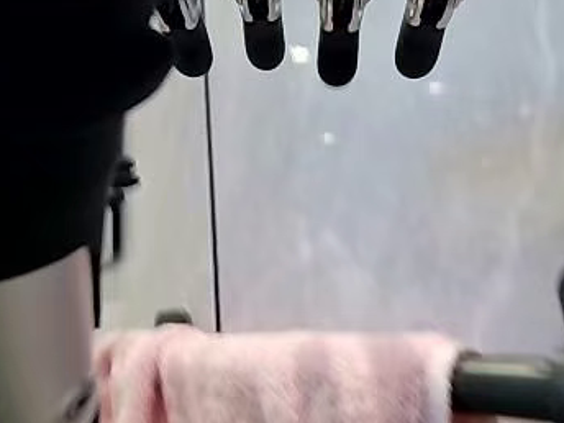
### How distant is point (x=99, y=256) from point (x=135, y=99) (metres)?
0.028 metres

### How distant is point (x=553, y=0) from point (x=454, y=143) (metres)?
0.091 metres

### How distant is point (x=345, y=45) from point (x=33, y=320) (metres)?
0.134 metres

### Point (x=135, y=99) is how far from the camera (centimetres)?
6.6 centimetres

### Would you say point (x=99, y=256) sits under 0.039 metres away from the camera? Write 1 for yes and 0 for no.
0

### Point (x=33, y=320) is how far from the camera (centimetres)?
7.4 centimetres

